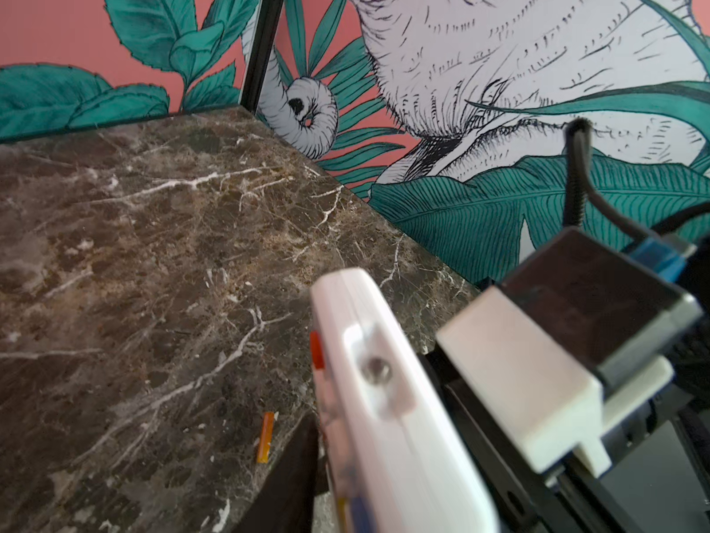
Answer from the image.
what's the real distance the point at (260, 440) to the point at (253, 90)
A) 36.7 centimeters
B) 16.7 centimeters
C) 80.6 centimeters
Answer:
C
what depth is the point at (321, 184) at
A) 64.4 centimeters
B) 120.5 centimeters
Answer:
A
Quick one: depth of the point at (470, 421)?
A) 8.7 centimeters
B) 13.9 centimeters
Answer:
A
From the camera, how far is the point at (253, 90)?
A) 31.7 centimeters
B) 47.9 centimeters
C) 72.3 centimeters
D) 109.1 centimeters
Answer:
C
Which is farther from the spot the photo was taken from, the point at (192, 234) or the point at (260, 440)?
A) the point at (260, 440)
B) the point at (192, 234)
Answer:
B
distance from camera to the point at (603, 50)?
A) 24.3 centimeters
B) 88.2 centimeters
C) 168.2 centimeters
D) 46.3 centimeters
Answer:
D
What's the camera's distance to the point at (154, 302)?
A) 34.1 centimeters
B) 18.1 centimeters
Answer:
A
